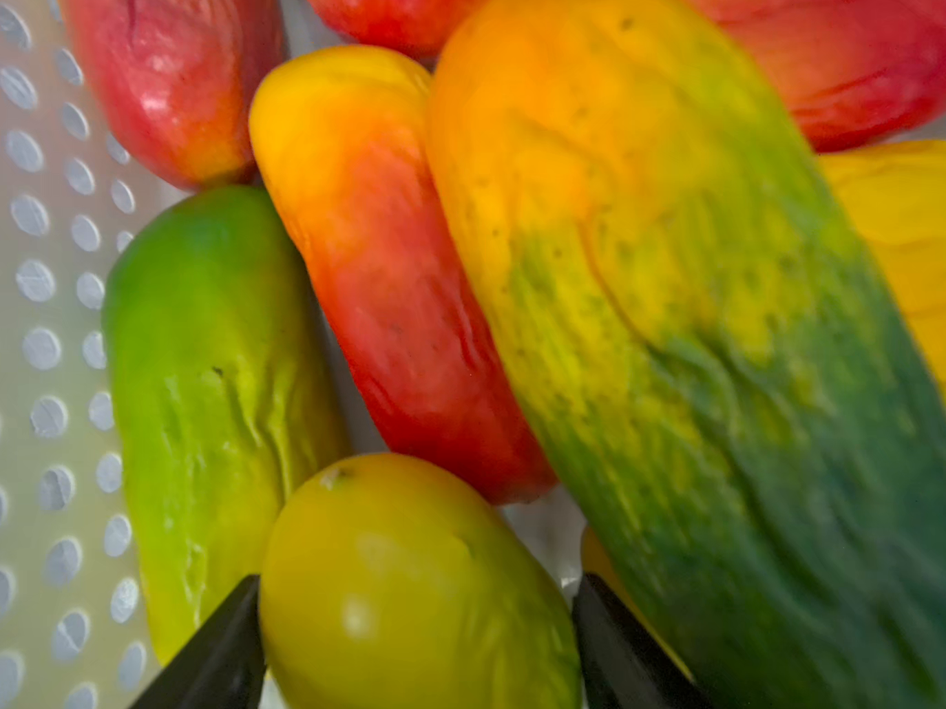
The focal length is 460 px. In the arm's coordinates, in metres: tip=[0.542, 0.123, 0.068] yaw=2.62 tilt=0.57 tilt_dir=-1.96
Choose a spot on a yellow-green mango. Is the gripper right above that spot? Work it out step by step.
Yellow-green mango: pixel (403, 646)
Where the gripper would land: (426, 599)
Gap right in the image ≈ -0.001 m
Gap up in the image ≈ 0.006 m (measured parallel to the ground, though from here the point appears below the landing spot)
Image right, in the arm's axes = (cos(yaw), sin(yaw)) = (cos(2.62), sin(2.62)) = (-0.867, 0.498)
Image up, in the arm's axes = (-sin(yaw), cos(yaw)) = (-0.498, -0.867)
Move = gap right × image right + gap up × image up = -0.001 × (-0.867, 0.498) + 0.006 × (-0.498, -0.867) = (-0.002, -0.006) m
New position = tip + move = (0.542, 0.123) + (-0.002, -0.006) = (0.540, 0.117) m
Distance to move = √((-0.002)² + (-0.006)²) = 0.006 m
Lined up (within 0.02 m)? 0.006 < 0.02, so yes
